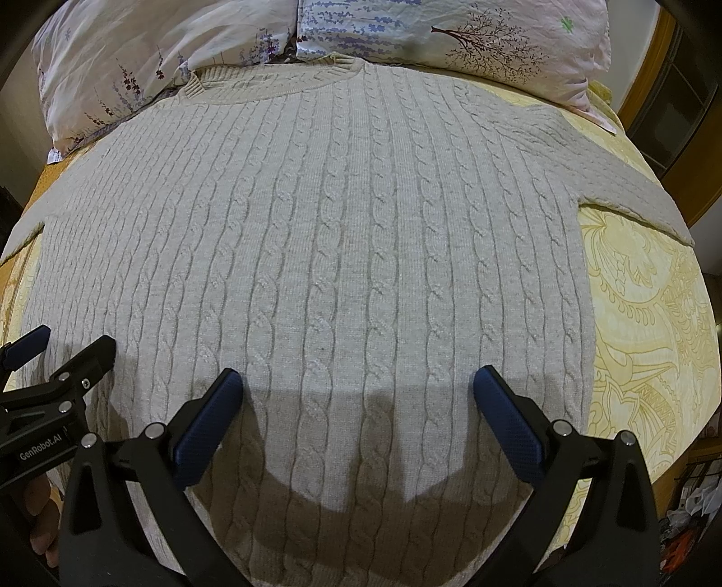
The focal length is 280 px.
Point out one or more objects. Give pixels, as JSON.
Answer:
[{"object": "yellow patterned bedspread", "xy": [640, 316]}]

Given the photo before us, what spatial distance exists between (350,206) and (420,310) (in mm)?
67

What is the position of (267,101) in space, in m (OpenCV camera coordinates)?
(-0.082, -0.168, 0.190)

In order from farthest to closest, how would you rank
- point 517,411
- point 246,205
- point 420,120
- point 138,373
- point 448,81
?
1. point 448,81
2. point 420,120
3. point 246,205
4. point 138,373
5. point 517,411

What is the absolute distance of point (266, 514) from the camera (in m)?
0.086

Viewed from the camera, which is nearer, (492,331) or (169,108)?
(492,331)

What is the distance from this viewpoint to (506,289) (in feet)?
0.415

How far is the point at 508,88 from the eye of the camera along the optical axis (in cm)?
23.9

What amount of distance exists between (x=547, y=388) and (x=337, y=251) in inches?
4.90

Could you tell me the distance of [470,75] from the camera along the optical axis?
24.4 centimetres

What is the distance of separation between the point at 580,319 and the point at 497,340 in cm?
6.0

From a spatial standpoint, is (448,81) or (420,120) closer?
(420,120)

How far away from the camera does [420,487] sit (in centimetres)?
9.3

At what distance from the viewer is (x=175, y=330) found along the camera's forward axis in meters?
0.113

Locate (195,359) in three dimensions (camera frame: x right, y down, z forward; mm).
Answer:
(-77, 30, 109)

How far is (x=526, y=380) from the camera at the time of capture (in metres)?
0.109

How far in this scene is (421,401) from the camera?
10.7 cm

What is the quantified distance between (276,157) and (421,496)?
201 millimetres
